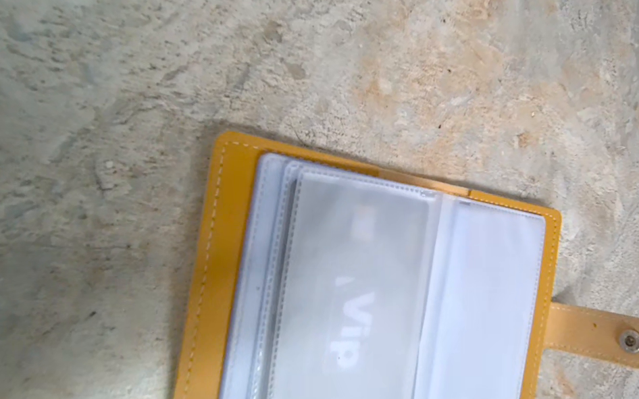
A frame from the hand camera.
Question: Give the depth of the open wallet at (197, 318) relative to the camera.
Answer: 13.7 cm

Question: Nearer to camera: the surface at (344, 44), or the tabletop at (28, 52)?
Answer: the tabletop at (28, 52)

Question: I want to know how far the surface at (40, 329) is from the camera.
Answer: 12.2 cm

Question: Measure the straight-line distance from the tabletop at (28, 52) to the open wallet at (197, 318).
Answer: 7.6 cm

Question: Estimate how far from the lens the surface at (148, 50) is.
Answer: 12.7 cm

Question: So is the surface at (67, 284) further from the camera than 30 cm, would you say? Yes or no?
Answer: no

